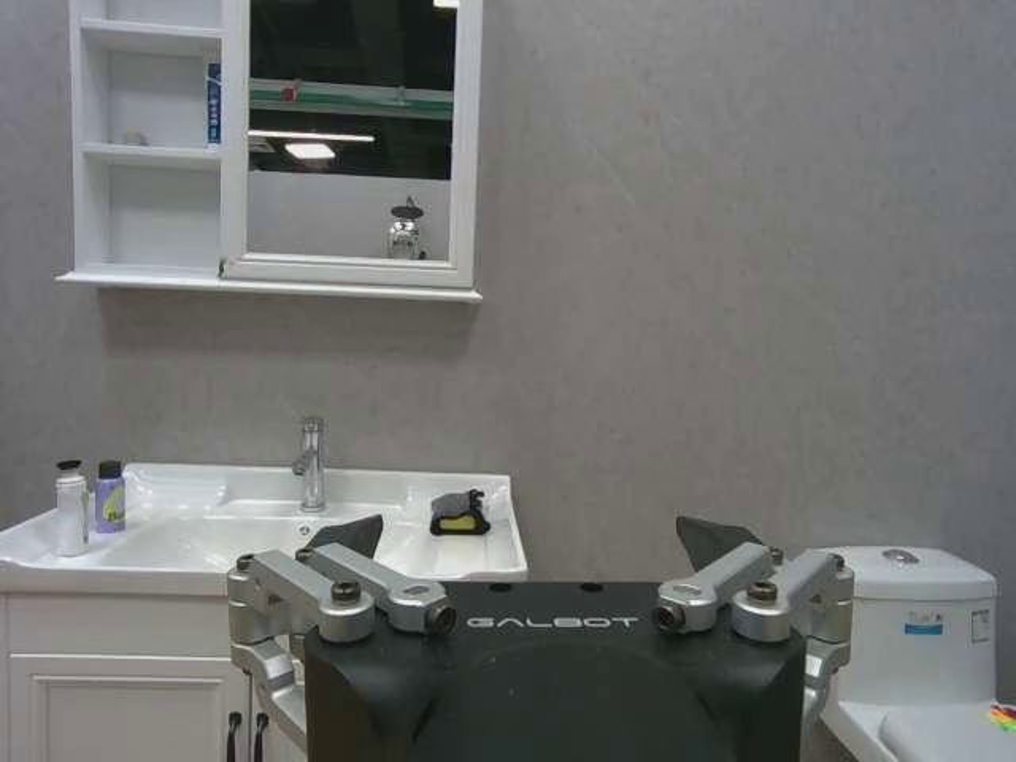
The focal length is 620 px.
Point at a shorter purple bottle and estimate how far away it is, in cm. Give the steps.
Location: (107, 499)
Endpoints: (109, 461), (109, 532)
Apparent size = 532 − 461 = 71 px
Physical size ≈ 12.6 cm
Distance = focal length × physical size / apparent size = 620 × 12.6 / 71 = 110.0 cm
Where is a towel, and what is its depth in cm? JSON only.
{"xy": [459, 515], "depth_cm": 113.7}
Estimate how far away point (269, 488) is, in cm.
128.2
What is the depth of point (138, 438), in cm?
128.9
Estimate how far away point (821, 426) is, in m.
1.37
